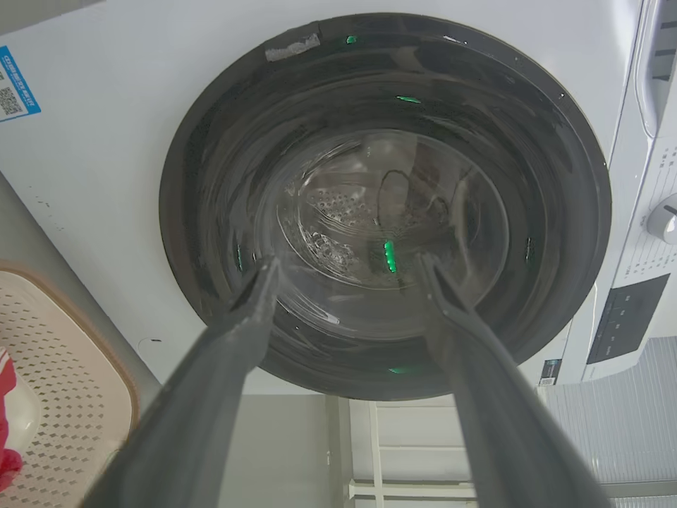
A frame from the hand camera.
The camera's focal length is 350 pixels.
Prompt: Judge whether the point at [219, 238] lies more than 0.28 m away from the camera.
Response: Yes.

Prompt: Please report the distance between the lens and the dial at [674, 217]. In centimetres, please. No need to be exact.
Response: Estimated at 37 cm.

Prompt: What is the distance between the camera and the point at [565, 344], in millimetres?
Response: The point at [565, 344] sits about 514 mm away.

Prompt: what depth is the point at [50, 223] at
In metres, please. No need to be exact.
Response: 0.49 m, roughly.

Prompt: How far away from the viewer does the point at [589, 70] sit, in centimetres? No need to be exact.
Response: It's roughly 30 cm from the lens.

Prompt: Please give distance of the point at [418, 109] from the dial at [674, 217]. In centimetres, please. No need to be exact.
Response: Just about 33 cm.

